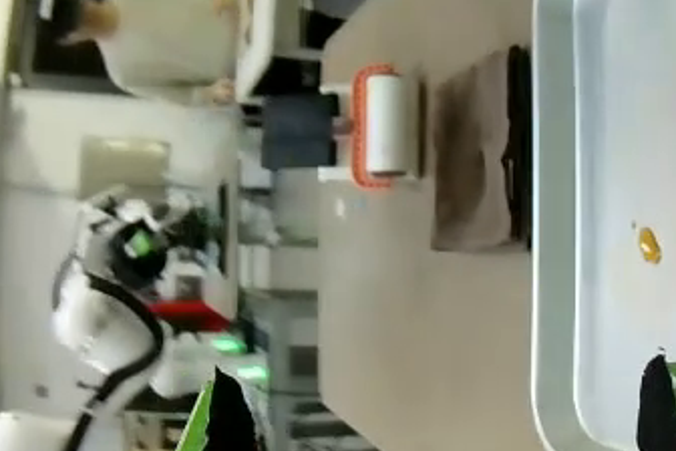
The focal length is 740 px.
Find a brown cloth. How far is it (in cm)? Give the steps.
Location: (483, 101)
Edge pixels: (479, 63), (482, 251)
Apparent size = √((482 - 479)² + (251 - 63)²) = 188 px
True size ≈ 16.2 cm
Distance from the camera = focal length × true size / apparent size = 740 × 16.2 / 188 = 63.8 cm
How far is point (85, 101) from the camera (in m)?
5.077
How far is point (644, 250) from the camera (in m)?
0.424
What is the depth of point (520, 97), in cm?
57.1
